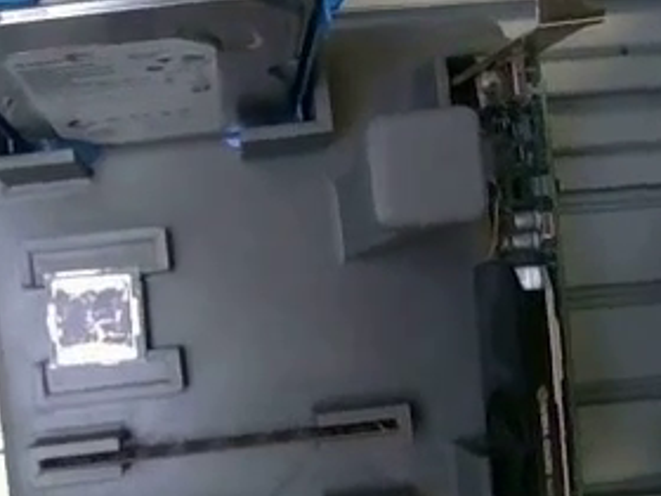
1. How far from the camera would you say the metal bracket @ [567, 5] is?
Approximately 0.266m.
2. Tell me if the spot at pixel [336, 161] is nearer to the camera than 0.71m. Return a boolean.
True
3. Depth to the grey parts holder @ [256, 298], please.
Approximately 0.366m.
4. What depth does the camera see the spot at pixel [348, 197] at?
Approximately 0.347m.
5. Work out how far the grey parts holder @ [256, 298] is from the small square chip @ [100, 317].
Approximately 0.061m.
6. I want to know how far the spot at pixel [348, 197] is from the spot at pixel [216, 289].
Approximately 0.064m.
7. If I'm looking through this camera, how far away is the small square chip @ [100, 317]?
Approximately 0.348m.
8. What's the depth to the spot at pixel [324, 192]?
Approximately 0.372m.
